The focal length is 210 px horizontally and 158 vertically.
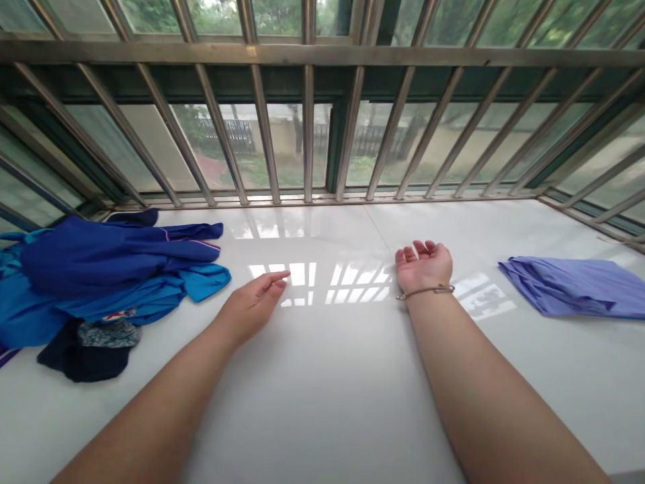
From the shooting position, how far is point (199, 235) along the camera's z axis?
1.638 feet

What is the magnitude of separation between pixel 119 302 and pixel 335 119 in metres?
0.67

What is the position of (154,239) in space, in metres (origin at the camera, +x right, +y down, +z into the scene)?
(-0.315, -0.007, 0.373)

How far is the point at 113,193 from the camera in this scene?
23.66 inches

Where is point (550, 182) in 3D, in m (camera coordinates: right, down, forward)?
(0.777, -0.270, 0.744)

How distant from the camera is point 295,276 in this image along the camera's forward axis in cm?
115.6

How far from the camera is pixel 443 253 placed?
0.40 meters

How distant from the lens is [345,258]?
1107 mm

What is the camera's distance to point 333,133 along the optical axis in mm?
547

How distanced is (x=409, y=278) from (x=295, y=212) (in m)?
0.45

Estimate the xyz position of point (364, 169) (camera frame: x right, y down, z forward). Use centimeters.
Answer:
(87.8, -200.7, 434.9)

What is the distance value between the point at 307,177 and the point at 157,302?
0.51m

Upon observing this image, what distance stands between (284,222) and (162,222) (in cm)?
37.0

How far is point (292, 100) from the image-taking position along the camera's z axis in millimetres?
446

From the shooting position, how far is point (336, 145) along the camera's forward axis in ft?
1.86

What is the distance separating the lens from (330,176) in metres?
0.66
